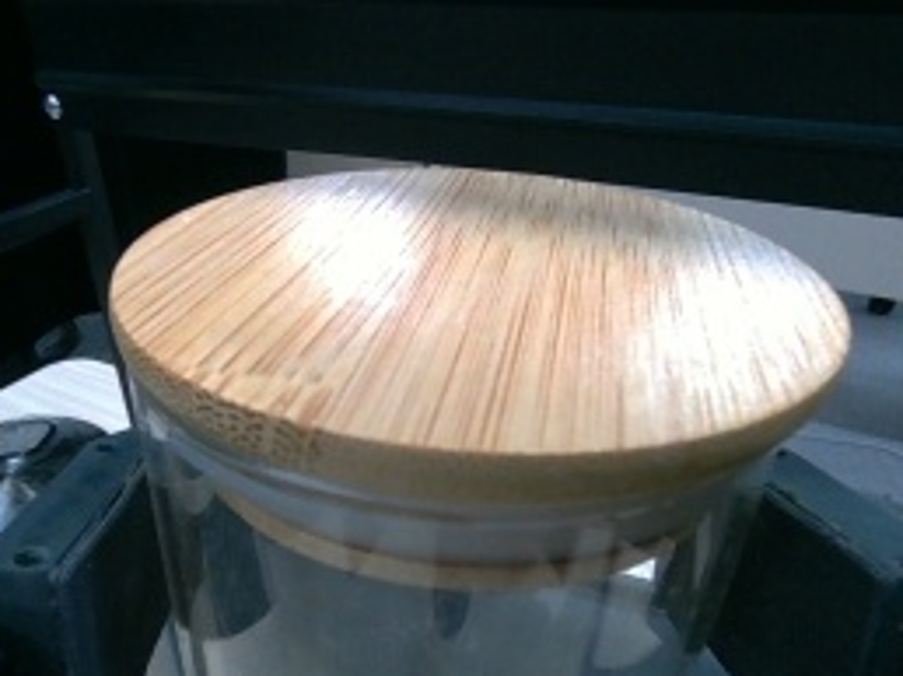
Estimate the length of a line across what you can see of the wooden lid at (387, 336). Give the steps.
Physical size ≈ 6.2 cm
Edge pixels: (117, 336), (848, 336)
Size in pixels = 848 - 117 = 731 px
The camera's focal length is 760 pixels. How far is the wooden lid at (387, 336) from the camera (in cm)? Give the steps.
Depth = focal length × physical size / size in pixels = 760 × 6.2 / 731 = 6.4 cm
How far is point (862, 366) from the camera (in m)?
1.702
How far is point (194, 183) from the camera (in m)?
1.171
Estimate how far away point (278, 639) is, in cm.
6.5
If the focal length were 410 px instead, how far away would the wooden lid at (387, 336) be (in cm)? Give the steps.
Depth = focal length × physical size / size in pixels = 410 × 6.2 / 731 = 3.5 cm
